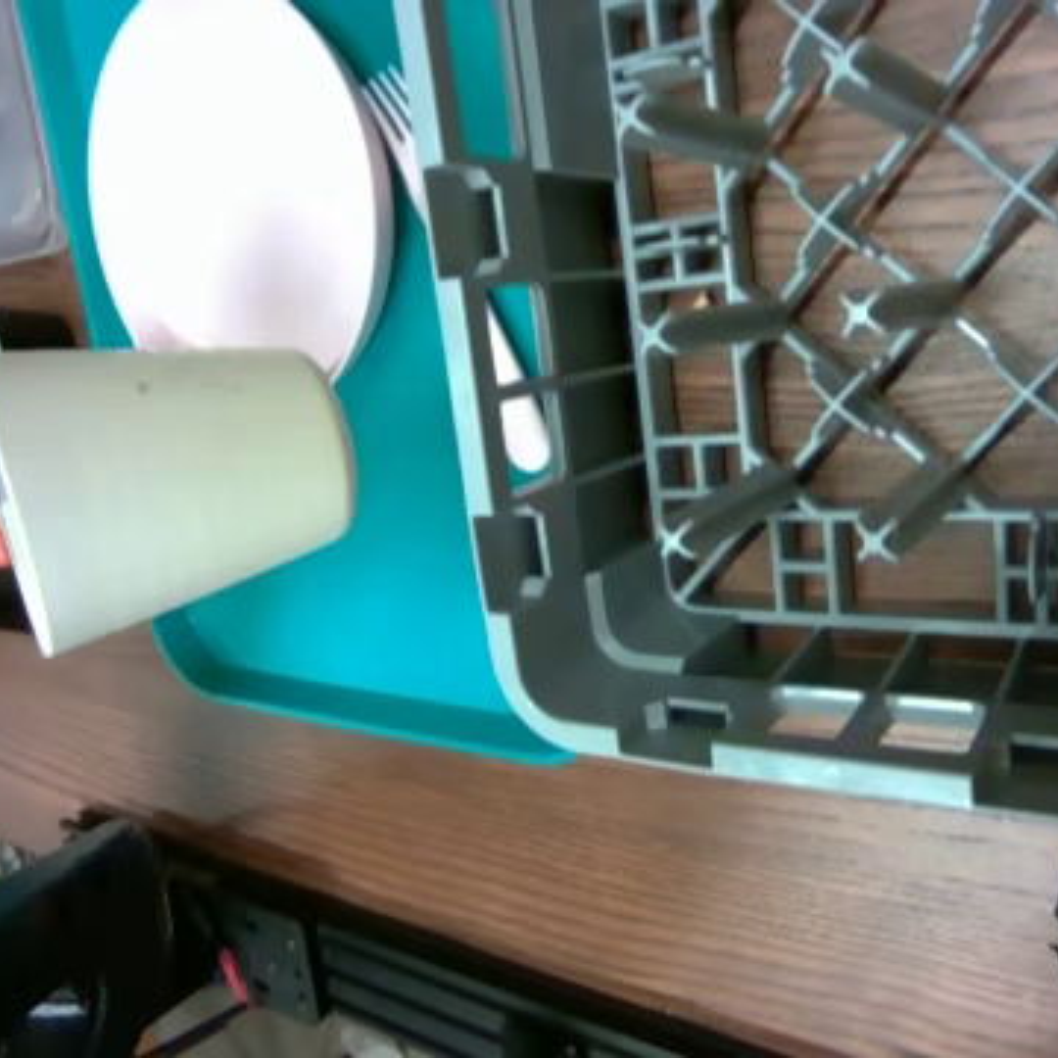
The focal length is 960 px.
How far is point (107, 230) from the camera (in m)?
0.456
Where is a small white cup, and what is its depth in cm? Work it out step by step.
Pixel: (168, 454)
Edge pixels: (1, 508), (342, 416)
Apparent size = sqrt((342 - 1)^2 + (508 - 416)^2) = 353 px
Physical size: about 8.3 cm
Depth = focal length * physical size / apparent size = 960 * 8.3 / 353 = 22.6 cm
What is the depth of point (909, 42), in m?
0.276
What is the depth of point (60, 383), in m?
0.215
